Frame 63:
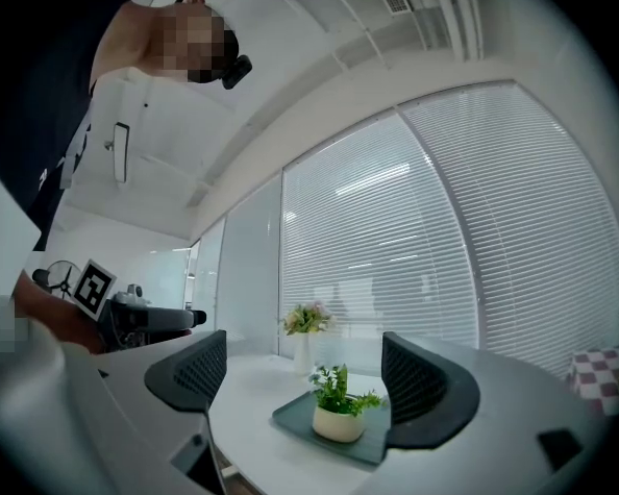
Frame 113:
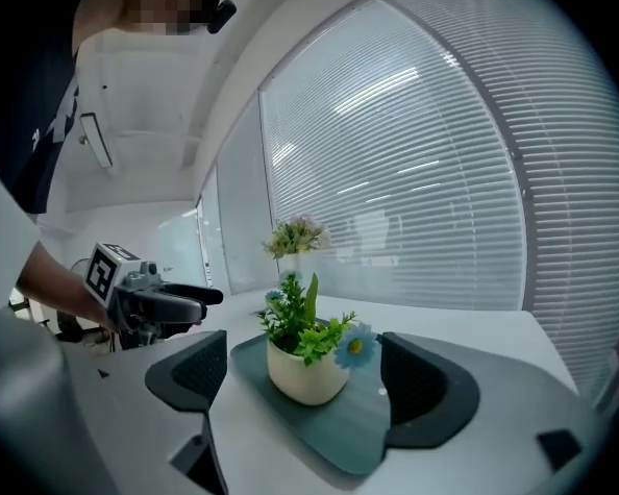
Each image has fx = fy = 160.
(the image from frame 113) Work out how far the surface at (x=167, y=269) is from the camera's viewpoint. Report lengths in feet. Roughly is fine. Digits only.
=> 8
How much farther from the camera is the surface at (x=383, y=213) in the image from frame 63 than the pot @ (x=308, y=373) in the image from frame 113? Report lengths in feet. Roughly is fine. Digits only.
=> 2
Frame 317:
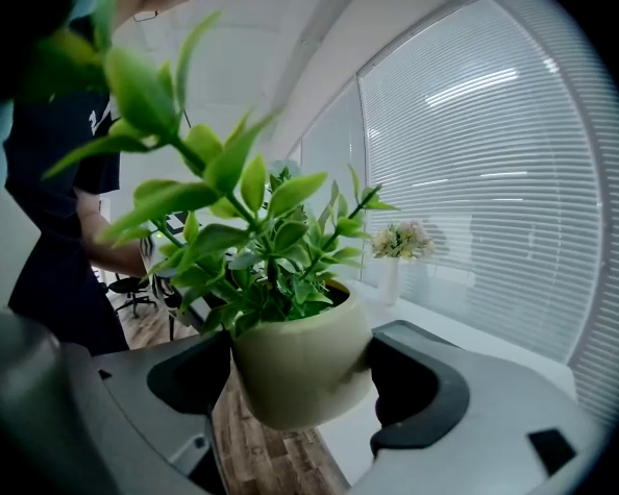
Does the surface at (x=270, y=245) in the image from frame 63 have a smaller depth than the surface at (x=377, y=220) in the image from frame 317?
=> nope
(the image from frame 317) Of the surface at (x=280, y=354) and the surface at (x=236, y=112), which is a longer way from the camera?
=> surface at (x=236, y=112)
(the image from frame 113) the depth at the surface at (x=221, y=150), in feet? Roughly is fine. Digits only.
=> 5
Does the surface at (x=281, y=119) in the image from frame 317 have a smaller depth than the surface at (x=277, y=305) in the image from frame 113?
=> nope
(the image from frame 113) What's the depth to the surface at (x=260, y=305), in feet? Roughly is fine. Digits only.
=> 2
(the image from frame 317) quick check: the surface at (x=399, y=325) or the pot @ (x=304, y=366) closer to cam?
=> pot @ (x=304, y=366)
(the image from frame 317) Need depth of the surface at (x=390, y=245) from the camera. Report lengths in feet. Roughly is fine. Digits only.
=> 2
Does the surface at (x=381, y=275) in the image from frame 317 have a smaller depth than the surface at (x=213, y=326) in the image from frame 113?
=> nope
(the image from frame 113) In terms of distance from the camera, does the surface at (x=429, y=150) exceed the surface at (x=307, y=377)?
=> yep
